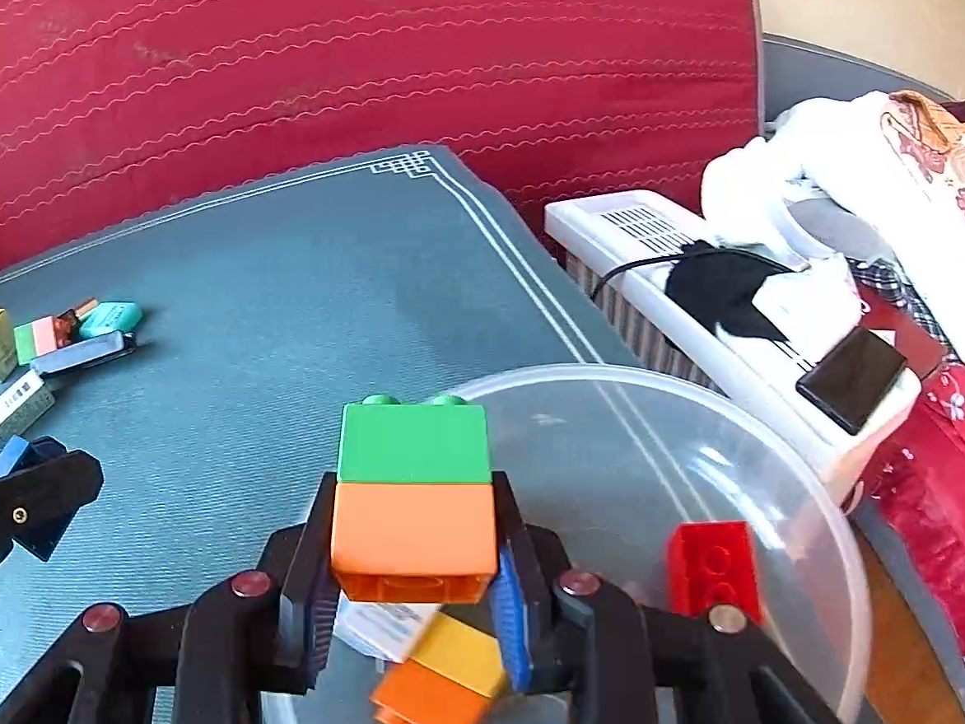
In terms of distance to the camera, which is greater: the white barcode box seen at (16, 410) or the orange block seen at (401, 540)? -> Farther: the white barcode box
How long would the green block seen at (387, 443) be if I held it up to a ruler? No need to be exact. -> 3 cm, roughly.
